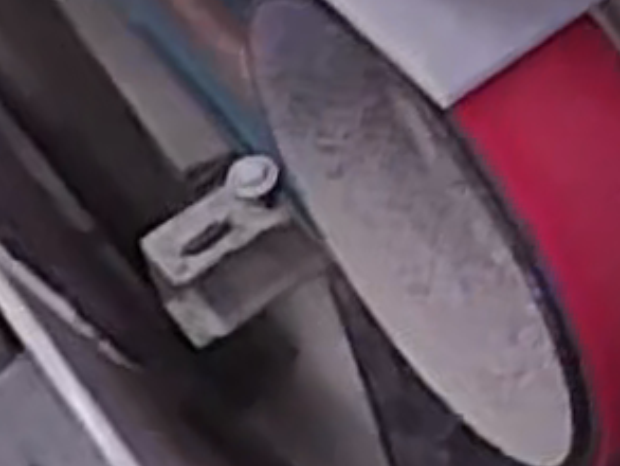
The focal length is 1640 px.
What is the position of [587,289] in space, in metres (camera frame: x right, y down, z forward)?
(0.116, 0.023, 0.681)

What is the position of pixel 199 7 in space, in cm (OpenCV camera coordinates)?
(-7.0, -14.3, 105.2)

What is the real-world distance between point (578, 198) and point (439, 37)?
94 mm

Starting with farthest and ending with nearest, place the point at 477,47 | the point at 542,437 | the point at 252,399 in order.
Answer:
the point at 252,399
the point at 542,437
the point at 477,47

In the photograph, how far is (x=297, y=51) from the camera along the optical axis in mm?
844

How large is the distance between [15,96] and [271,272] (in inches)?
11.25

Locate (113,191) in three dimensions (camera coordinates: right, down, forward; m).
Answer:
(-0.152, -0.032, 1.273)

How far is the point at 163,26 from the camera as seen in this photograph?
105.7cm

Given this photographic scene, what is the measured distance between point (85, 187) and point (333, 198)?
1.376 feet

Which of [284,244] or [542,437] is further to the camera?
[284,244]

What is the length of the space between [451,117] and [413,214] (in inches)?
10.66

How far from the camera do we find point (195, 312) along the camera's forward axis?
40.52 inches

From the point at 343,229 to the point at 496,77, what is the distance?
0.262 m

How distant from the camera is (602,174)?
2.219 feet

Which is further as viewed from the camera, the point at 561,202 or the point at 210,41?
the point at 210,41

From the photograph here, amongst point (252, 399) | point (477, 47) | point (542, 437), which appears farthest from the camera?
point (252, 399)

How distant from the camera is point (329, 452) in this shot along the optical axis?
1.422 metres

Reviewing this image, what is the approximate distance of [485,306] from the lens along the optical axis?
0.909m

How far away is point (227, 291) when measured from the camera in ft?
3.362

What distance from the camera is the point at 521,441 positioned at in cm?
81.4

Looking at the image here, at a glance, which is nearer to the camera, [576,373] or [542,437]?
[576,373]

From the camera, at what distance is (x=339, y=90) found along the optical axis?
88.5 centimetres

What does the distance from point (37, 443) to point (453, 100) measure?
853 mm
